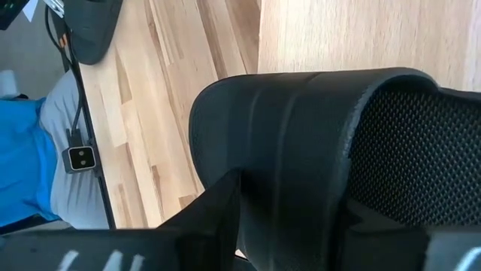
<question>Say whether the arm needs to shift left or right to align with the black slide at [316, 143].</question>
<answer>Right.</answer>
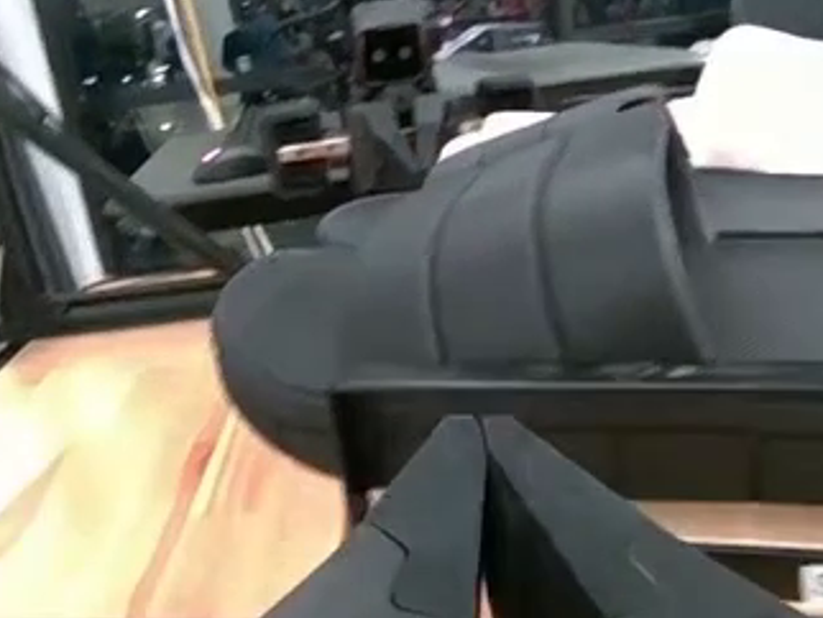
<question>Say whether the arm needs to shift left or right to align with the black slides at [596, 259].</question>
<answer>Right.</answer>
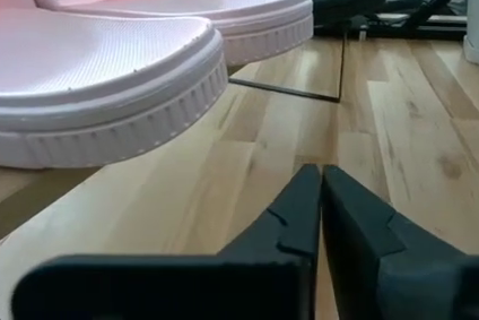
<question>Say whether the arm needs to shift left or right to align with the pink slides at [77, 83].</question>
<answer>Left.</answer>
